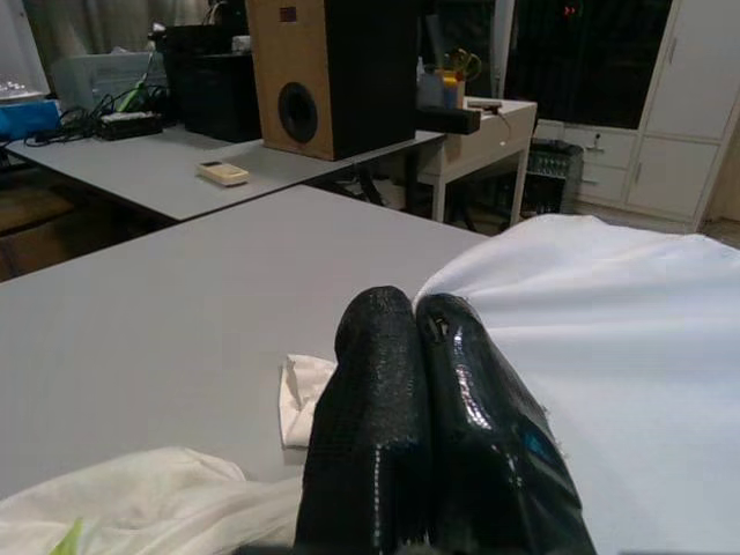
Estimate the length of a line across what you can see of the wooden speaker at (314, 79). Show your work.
Actual span ≈ 32.9 cm
Edges: (256, 79), (414, 79)
Span in the image = 414 - 256 = 158 px
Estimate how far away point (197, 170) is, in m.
0.846
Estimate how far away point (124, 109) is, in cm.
114.6
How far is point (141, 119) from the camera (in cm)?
110.0
